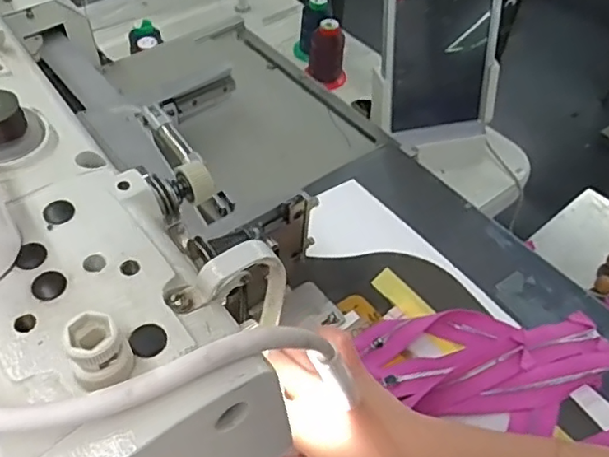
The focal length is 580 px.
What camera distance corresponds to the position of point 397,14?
703mm

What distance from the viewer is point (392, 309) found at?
51.3 cm

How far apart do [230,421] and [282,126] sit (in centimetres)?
53.2

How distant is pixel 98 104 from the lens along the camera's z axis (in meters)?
0.607

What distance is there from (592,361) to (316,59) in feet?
2.053

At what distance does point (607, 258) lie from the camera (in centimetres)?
89.7

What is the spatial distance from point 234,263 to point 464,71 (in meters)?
0.638

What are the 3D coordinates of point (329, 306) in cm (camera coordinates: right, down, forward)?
(2.1, 6.8, 50.4)

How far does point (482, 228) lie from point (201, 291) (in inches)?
17.20

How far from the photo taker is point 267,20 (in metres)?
1.074

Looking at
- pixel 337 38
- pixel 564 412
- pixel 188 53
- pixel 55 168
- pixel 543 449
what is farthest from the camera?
pixel 337 38

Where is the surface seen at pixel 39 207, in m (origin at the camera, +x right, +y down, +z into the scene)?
(-0.109, -0.009, 0.229)

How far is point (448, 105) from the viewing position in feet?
2.580

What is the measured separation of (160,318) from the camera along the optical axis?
20.0 centimetres

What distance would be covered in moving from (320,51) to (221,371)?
0.805 m

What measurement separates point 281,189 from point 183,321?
1.572 ft

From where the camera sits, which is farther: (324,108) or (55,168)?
(324,108)

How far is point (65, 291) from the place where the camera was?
205 mm

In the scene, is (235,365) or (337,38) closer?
(235,365)

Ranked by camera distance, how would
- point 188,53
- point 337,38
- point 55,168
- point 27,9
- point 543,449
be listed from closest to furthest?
point 55,168, point 543,449, point 27,9, point 188,53, point 337,38

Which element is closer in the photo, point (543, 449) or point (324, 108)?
point (543, 449)

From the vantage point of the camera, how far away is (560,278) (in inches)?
21.63

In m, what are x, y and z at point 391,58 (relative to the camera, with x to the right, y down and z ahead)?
(0.106, -0.212, 0.731)
